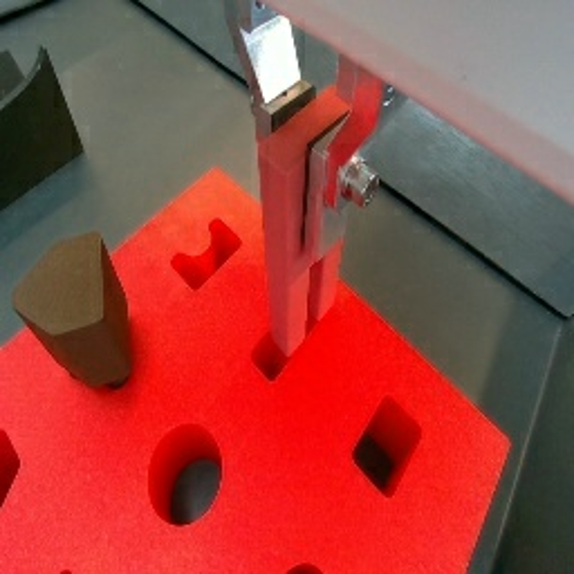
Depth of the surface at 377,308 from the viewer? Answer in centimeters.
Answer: 27
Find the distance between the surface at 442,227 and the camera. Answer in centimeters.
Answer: 31
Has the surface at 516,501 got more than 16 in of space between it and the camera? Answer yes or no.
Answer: No.
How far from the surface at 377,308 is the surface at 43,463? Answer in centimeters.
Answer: 22
